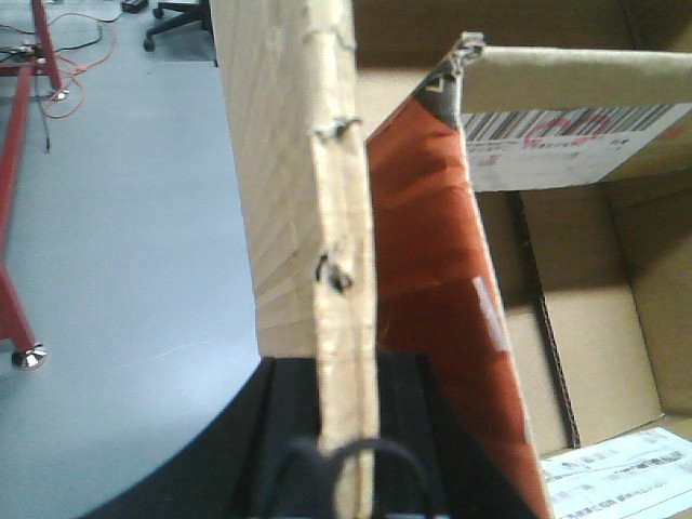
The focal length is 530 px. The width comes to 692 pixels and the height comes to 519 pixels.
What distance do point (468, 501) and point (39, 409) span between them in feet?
3.938

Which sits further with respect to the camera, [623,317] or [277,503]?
[623,317]

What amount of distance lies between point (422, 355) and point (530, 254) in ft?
0.767

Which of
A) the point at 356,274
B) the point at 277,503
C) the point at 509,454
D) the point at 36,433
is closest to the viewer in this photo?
the point at 277,503

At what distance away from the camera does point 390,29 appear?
312 millimetres

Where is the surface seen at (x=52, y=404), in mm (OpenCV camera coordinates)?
(-559, 337, 1068)

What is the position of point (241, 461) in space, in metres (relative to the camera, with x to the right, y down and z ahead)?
(-0.013, 0.032, 0.075)

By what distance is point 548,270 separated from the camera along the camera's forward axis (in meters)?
0.317

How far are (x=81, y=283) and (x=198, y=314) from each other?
0.842 ft

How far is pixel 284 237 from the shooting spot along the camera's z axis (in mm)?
137

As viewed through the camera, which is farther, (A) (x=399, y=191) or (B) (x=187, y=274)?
(B) (x=187, y=274)

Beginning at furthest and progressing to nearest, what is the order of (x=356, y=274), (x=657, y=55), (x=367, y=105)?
(x=367, y=105), (x=657, y=55), (x=356, y=274)

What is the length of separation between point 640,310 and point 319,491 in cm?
31.6

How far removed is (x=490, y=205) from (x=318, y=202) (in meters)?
0.241

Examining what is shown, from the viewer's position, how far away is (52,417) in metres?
1.061

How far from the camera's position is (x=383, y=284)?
0.635 feet

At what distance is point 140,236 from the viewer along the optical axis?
1233mm

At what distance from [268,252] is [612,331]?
0.246m

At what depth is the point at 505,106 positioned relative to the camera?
0.208 m

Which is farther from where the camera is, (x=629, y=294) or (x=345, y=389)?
(x=629, y=294)

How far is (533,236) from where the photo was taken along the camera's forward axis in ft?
1.042

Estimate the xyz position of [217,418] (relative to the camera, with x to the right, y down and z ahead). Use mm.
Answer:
(-19, 30, 87)

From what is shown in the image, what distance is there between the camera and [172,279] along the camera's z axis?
1.191 meters
